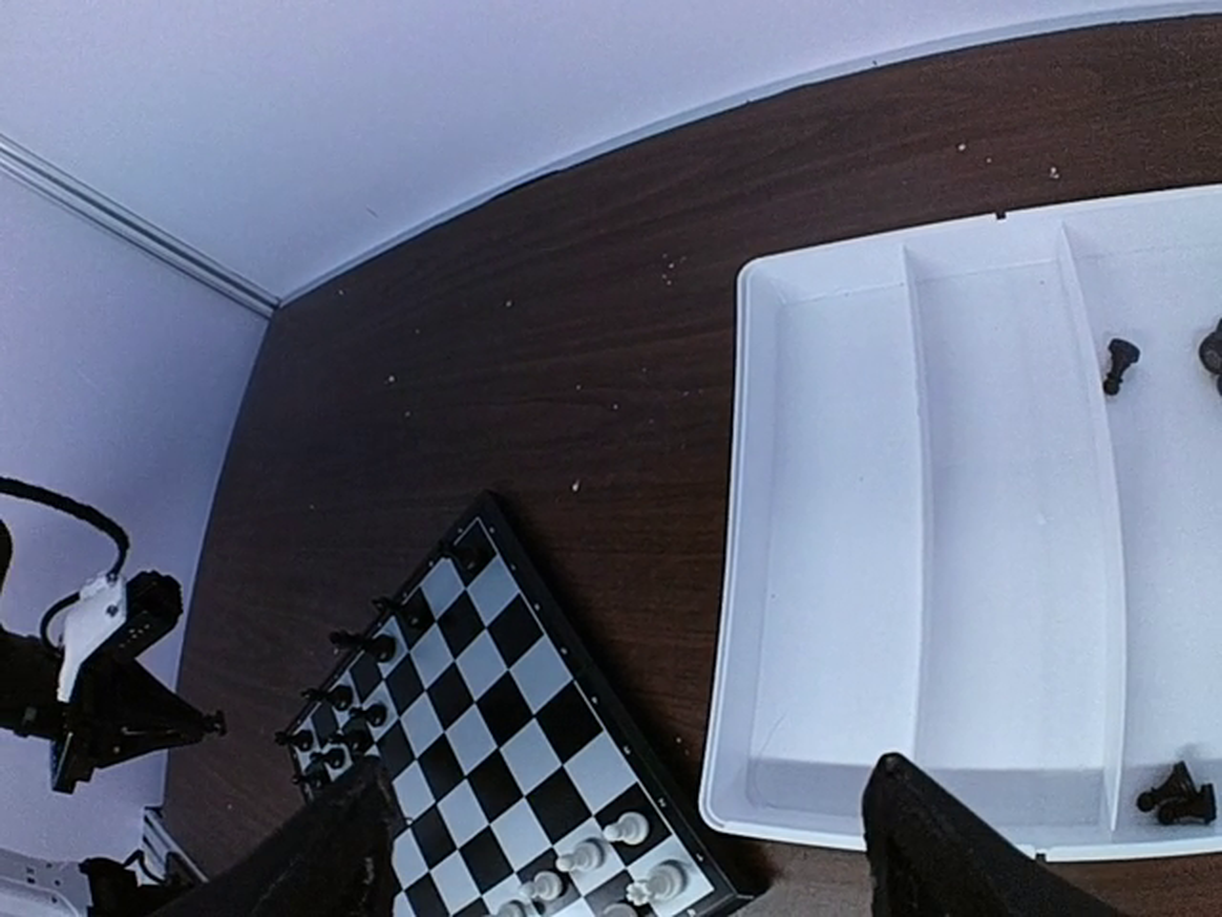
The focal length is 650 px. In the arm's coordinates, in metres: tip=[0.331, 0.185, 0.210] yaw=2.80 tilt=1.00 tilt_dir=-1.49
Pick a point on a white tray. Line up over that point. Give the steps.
White tray: at (974, 558)
Spot straight below the gripper: (883, 754)
Error right in the image ≈ 0.050 m
Error up in the image ≈ 0.076 m
Image right, in the arm's axes = (cos(yaw), sin(yaw)) = (cos(2.80), sin(2.80)) = (-0.942, 0.335)
Image up, in the arm's axes = (-sin(yaw), cos(yaw)) = (-0.335, -0.942)
Move = error right · image right + error up · image up = 0.050 · (-0.942, 0.335) + 0.076 · (-0.335, -0.942) = (-0.073, -0.055) m
Goal = tip + move = (0.331, 0.185) + (-0.073, -0.055) = (0.258, 0.130) m
Length of the move = √((-0.073)² + (-0.055)²) = 0.091 m
Lined up before the move (within 0.02 m)? 0.091 ≥ 0.02, so no
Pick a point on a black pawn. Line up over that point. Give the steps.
Black pawn: at (1127, 354)
Spot straight below the gripper: (883, 754)
Error right in the image ≈ 0.145 m
Error up in the image ≈ 0.143 m
Image right, in the arm's axes = (cos(yaw), sin(yaw)) = (cos(2.80), sin(2.80)) = (-0.942, 0.335)
Image up, in the arm's axes = (-sin(yaw), cos(yaw)) = (-0.335, -0.942)
Move = error right · image right + error up · image up = 0.145 · (-0.942, 0.335) + 0.143 · (-0.335, -0.942) = (-0.184, -0.086) m
Goal = tip + move = (0.331, 0.185) + (-0.184, -0.086) = (0.147, 0.099) m
Length of the move = √((-0.184)² + (-0.086)²) = 0.203 m
Lined up before the move (within 0.02 m)? 0.203 ≥ 0.02, so no
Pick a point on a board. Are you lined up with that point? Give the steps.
Board: at (510, 749)
Spot straight below the gripper: (883, 754)
Error right in the image ≈ -0.193 m
Error up in the image ≈ 0.011 m
Image right, in the arm's axes = (cos(yaw), sin(yaw)) = (cos(2.80), sin(2.80)) = (-0.942, 0.335)
Image up, in the arm's axes = (-sin(yaw), cos(yaw)) = (-0.335, -0.942)
Move = error right · image right + error up · image up = -0.193 · (-0.942, 0.335) + 0.011 · (-0.335, -0.942) = (0.178, -0.075) m
Goal = tip + move = (0.331, 0.185) + (0.178, -0.075) = (0.509, 0.110) m
Length of the move = √(0.178² + (-0.075)²) = 0.193 m
Lined up (within 0.02 m)? 0.193 ≥ 0.02, so no
